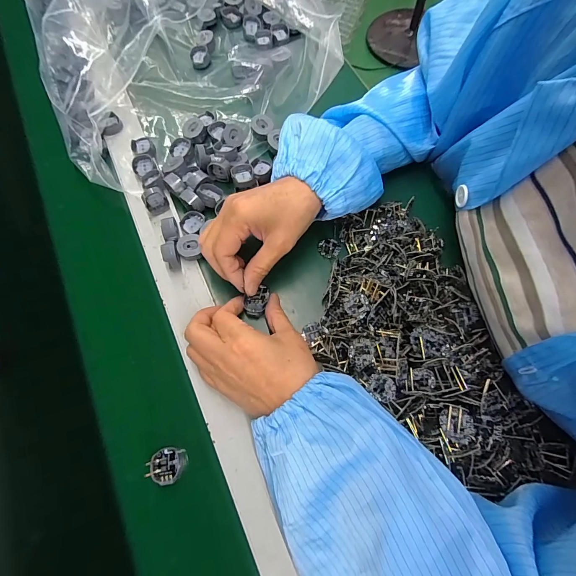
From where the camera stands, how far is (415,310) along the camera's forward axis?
1.016 ft

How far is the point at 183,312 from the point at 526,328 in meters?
0.30

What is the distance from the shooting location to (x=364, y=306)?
312 millimetres

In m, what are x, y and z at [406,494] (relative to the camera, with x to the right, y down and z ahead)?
(0.079, 0.137, 0.222)

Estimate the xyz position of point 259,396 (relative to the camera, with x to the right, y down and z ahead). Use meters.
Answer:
(-0.023, 0.088, 0.269)

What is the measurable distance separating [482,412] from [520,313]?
0.09m

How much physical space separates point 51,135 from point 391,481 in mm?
1472

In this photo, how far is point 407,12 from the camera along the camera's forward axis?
4.982ft

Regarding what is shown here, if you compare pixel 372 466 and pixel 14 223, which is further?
pixel 14 223

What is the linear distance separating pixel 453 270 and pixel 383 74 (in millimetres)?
1438

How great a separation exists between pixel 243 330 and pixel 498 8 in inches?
12.06

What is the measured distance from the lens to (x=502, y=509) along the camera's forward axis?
23.1 cm

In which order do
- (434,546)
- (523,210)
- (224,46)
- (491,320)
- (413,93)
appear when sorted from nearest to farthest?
(434,546)
(523,210)
(491,320)
(413,93)
(224,46)

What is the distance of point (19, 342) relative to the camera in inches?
26.11

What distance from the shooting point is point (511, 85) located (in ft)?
0.88

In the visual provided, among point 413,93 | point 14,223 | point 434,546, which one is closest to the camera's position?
point 434,546

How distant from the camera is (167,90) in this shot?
432 millimetres

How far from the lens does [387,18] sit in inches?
59.23

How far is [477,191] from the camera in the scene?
29.0 centimetres

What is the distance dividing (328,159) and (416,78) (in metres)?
0.15

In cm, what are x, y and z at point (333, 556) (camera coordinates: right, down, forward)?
(3.2, 19.0, 23.6)

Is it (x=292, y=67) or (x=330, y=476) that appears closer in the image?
(x=330, y=476)

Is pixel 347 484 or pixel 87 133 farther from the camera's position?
pixel 87 133
